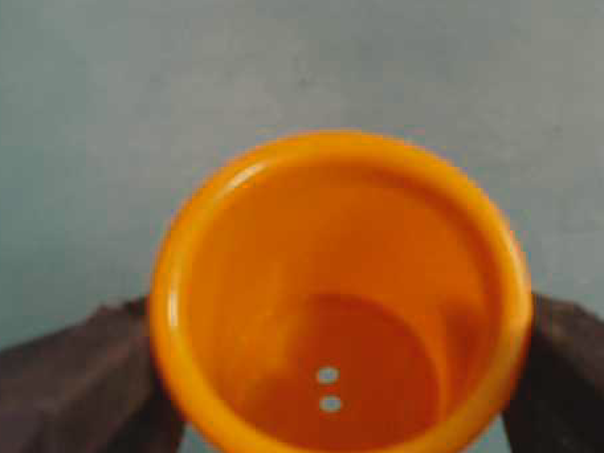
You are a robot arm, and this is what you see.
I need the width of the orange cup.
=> Around 56 mm.
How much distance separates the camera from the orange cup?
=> Around 162 mm.
